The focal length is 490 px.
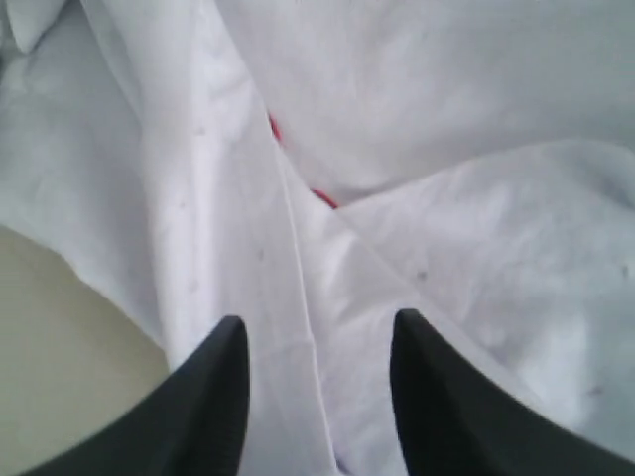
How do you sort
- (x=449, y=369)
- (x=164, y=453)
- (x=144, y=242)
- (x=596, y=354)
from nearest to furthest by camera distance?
(x=164, y=453)
(x=449, y=369)
(x=596, y=354)
(x=144, y=242)

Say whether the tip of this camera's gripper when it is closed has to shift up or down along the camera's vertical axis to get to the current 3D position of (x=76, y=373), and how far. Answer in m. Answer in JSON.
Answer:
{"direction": "down", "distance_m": 0.050}

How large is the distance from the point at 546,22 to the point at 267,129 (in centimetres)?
12.3

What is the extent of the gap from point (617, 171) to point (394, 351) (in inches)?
5.63

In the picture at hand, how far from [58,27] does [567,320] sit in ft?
0.927

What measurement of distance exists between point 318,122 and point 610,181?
11.9 centimetres

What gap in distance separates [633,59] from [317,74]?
124 millimetres

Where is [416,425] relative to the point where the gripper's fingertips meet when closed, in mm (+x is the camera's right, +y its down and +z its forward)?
(17, 1, -42)

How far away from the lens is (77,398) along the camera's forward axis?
0.259 m

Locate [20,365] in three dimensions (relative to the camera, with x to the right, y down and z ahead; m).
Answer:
(-0.161, 0.081, 0.269)

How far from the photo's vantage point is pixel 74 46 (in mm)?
258

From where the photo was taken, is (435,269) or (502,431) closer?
(502,431)

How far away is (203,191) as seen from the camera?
22.2 centimetres

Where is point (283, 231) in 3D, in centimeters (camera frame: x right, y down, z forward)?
(-1.5, 0.6, 22.0)

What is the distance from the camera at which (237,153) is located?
8.96 inches

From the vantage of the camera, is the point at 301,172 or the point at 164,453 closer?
the point at 164,453

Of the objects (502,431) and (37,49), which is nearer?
(502,431)

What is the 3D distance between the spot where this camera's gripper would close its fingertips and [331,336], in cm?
9.7

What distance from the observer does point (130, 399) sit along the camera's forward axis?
25.0cm

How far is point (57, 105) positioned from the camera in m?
0.260

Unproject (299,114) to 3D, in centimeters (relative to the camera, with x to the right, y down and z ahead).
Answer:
(-0.8, -4.7, 22.4)

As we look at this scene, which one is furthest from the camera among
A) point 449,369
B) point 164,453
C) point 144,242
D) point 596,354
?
point 144,242

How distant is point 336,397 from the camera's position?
0.702 feet

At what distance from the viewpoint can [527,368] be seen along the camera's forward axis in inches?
7.71

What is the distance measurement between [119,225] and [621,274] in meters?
0.219

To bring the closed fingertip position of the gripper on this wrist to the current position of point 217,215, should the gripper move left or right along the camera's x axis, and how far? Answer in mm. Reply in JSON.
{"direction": "left", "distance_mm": 44}

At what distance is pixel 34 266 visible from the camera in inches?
10.59
